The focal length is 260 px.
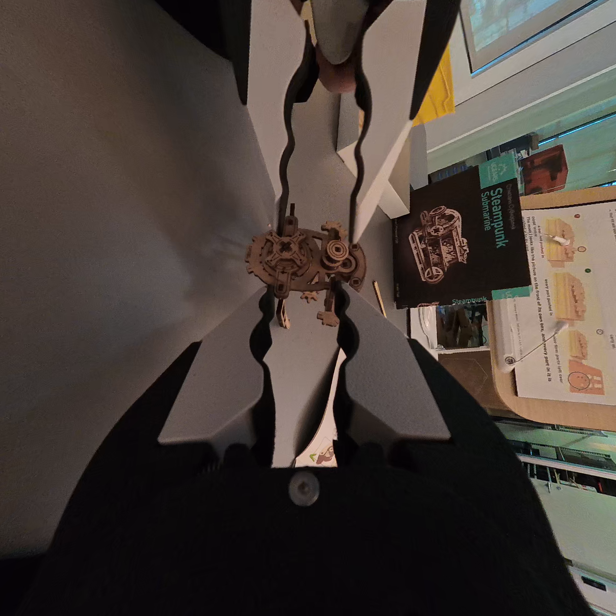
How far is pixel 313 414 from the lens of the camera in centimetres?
24.2

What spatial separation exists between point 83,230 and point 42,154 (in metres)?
0.04

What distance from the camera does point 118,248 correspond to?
0.14 m

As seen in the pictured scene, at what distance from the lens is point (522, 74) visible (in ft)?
8.08

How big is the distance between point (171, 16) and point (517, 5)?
347.5 cm

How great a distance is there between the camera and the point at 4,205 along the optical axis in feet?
0.35

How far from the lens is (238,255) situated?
19.7 centimetres

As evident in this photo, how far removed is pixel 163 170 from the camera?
0.16 m

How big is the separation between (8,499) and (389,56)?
9.45 inches

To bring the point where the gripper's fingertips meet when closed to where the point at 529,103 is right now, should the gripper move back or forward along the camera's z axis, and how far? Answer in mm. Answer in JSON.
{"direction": "forward", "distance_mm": 2234}

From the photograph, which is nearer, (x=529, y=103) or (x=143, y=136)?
(x=143, y=136)

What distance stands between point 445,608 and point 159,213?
0.19 m

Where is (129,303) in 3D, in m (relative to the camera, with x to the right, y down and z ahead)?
(-0.096, -0.003, 0.139)

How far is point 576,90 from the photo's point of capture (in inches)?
92.89

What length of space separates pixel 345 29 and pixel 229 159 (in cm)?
10.8

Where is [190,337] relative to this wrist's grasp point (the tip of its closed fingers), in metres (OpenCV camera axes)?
(-0.072, 0.031, 0.009)

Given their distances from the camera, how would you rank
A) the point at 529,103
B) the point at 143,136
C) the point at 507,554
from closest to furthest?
the point at 507,554, the point at 143,136, the point at 529,103

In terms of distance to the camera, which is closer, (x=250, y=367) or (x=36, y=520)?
(x=250, y=367)

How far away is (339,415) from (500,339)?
27.9 centimetres

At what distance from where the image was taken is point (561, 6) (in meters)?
2.10

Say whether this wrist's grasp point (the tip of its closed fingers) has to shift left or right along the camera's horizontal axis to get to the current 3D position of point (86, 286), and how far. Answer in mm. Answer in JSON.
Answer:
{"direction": "left", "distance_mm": 106}

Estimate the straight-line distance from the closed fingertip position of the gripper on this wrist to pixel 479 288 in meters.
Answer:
0.30

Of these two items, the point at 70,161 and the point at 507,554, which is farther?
the point at 70,161

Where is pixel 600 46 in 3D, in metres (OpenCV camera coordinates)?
(2.413, -2.161, 2.135)

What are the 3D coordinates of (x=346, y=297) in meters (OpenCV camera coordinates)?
(0.017, -0.005, 0.119)

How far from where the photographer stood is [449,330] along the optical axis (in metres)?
3.06

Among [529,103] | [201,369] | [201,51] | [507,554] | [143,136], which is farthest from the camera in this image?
[529,103]
